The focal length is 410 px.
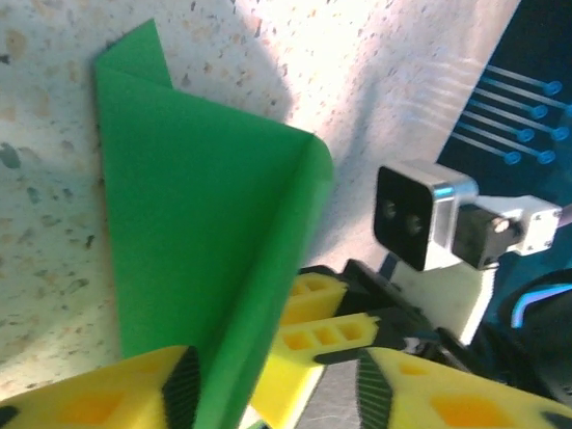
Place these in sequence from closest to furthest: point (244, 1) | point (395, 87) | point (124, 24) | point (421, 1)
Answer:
point (124, 24), point (244, 1), point (421, 1), point (395, 87)

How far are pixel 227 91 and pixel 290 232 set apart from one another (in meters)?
0.041

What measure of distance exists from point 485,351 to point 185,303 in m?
0.169

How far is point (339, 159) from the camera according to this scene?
0.215 m

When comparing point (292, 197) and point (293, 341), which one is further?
point (293, 341)

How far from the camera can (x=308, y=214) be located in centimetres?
11.1

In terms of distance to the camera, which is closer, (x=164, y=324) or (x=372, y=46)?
(x=164, y=324)

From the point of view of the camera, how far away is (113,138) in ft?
0.264

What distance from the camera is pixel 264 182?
11.2 centimetres

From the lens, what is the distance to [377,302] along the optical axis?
0.197m

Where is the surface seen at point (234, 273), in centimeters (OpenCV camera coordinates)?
(-1.5, 1.7, 11.3)

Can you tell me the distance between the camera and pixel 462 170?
0.654 m

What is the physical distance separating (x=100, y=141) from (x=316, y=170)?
0.058 meters

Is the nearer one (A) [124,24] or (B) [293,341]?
(A) [124,24]

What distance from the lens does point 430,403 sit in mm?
67

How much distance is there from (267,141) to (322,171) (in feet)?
0.060

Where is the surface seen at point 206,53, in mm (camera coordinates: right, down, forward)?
(-19, -38, 94)

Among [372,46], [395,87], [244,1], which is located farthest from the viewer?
[395,87]

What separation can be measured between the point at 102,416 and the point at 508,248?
6.18 inches

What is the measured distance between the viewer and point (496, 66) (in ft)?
2.028

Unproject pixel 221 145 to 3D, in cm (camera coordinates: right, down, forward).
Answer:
(-1.6, -1.7, 10.1)

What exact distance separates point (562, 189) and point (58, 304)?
697 mm

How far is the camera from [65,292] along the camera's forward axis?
9.2 centimetres
